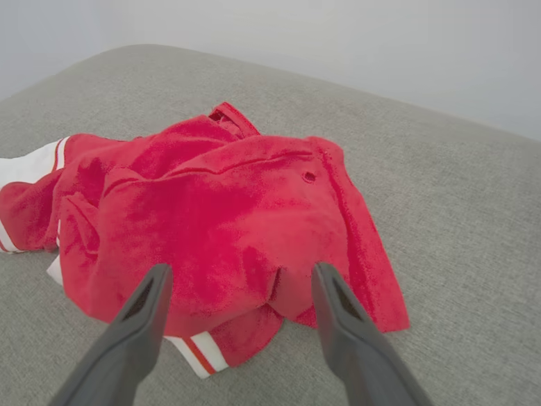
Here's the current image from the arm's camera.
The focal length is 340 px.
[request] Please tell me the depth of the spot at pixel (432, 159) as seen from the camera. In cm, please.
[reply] About 29.5 centimeters.
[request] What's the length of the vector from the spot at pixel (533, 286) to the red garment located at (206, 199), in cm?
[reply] Looks like 19.0 centimeters.
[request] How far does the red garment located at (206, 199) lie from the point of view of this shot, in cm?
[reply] It's 16.9 centimeters away.
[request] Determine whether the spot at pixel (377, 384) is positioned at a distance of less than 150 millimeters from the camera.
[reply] yep
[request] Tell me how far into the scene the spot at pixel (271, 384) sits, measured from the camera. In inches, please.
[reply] Roughly 6.6 inches from the viewpoint.
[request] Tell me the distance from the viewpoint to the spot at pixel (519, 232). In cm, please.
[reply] Looks like 23.2 centimeters.
